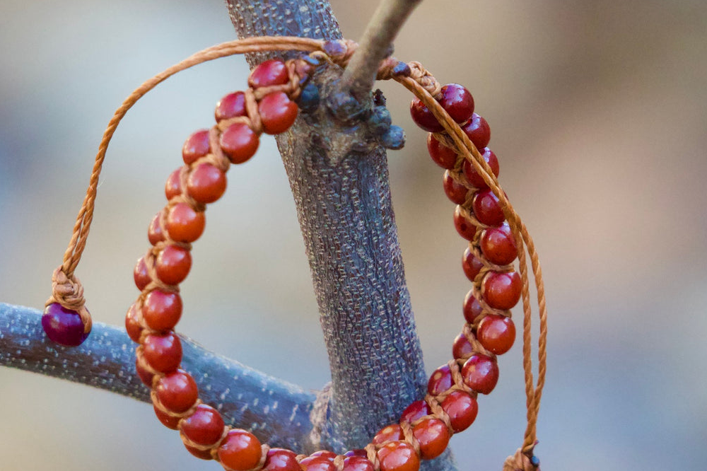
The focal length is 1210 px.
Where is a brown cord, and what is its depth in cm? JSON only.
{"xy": [463, 151], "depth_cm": 19.2}
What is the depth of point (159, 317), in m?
0.186
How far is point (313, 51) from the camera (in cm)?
17.5
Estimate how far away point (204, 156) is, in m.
0.184
